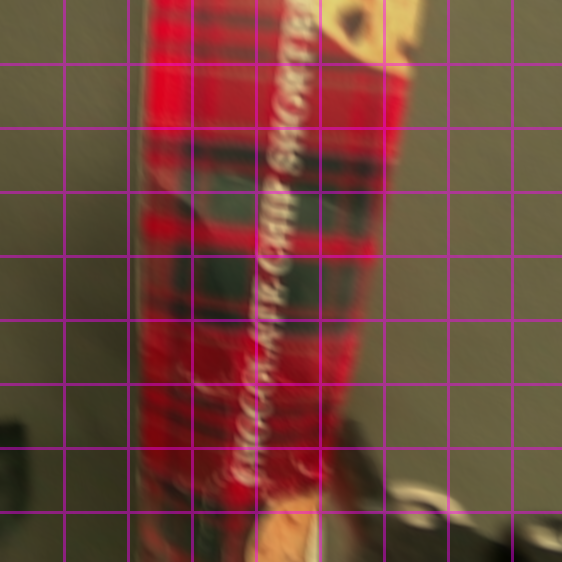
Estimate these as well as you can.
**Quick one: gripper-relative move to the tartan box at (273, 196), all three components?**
right: 22 mm / up: 64 mm / back: 39 mm

